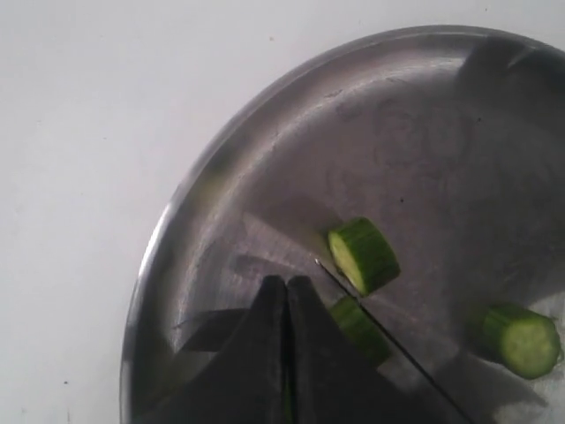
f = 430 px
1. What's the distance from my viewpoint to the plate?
From the viewpoint of this photo, the plate is 0.195 m away.
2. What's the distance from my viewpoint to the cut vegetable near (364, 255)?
From the viewpoint of this photo, the cut vegetable near (364, 255) is 0.159 m away.
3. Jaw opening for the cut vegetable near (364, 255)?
The physical width of the cut vegetable near (364, 255) comes out to 0.022 m.
